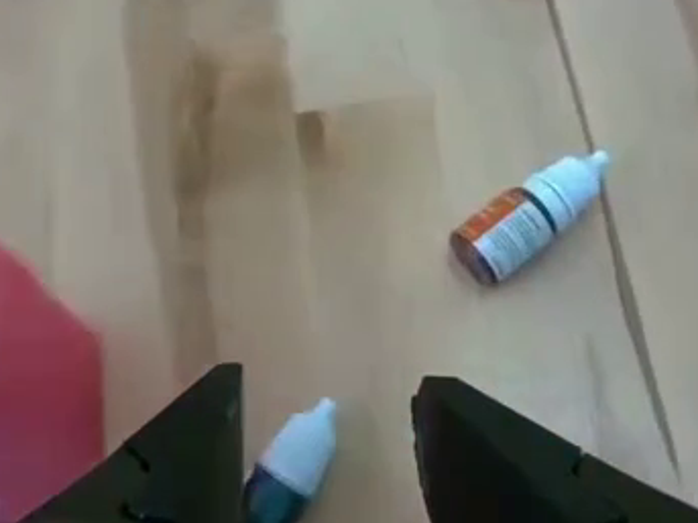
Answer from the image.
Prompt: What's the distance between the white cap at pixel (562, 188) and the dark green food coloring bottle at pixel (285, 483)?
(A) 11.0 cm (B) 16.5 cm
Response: A

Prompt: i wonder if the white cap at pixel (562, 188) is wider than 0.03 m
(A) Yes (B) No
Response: B

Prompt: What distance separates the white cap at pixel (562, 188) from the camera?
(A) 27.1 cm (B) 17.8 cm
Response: B

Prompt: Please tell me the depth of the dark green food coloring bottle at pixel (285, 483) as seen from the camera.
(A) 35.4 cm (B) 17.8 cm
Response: B

